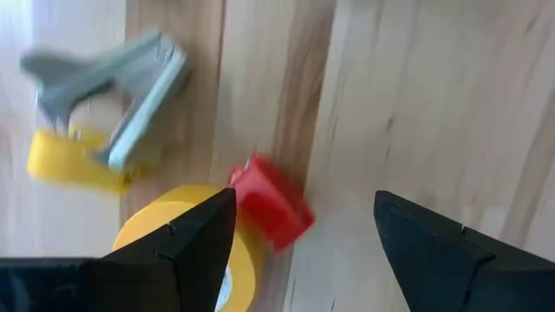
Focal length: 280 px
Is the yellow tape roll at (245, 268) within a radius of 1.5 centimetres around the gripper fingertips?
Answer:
No.
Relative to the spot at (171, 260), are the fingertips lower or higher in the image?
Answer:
Higher.
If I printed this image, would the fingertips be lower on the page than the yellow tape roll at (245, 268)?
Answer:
No.
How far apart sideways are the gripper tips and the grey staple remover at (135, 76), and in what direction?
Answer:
Left by 6.6 centimetres.
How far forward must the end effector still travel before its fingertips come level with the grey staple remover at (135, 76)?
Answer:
1.7 centimetres.
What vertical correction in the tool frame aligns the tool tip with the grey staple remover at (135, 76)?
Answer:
Up by 4.8 centimetres.
